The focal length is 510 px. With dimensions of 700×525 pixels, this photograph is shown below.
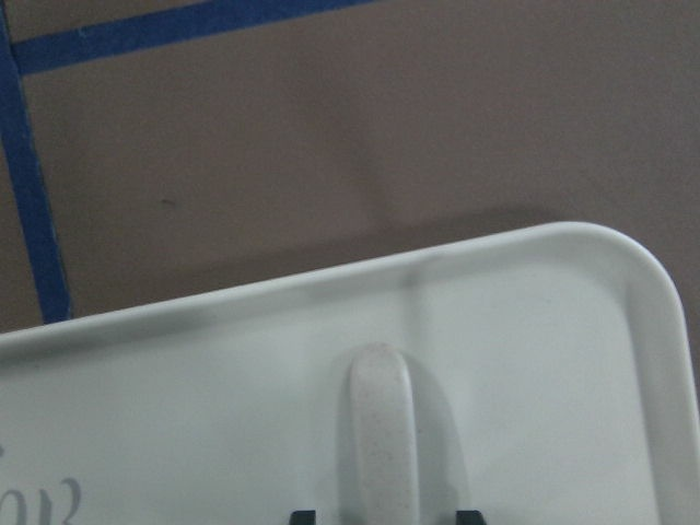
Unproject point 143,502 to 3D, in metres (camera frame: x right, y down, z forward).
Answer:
(-0.064, 0.073, 0.157)

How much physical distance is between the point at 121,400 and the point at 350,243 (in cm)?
8.4

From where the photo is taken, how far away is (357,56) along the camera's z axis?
0.150 meters

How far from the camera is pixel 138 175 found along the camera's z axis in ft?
0.499

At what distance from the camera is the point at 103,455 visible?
0.156 metres

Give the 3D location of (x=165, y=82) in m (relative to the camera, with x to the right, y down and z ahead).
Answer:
(-0.055, -0.054, 0.150)

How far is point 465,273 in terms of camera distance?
0.152 meters

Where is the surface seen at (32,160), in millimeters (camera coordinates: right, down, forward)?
(-95, -31, 151)

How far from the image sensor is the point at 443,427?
156 mm

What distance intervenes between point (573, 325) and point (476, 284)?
3.2 centimetres

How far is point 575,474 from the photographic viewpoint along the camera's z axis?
0.517ft

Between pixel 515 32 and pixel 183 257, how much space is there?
12.0 cm

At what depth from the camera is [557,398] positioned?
0.156m

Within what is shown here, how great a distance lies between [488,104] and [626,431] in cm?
10.9

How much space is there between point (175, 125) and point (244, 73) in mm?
26

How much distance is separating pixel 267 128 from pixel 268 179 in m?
0.015

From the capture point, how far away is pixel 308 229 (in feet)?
0.504

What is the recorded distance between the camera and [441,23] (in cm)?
15.0
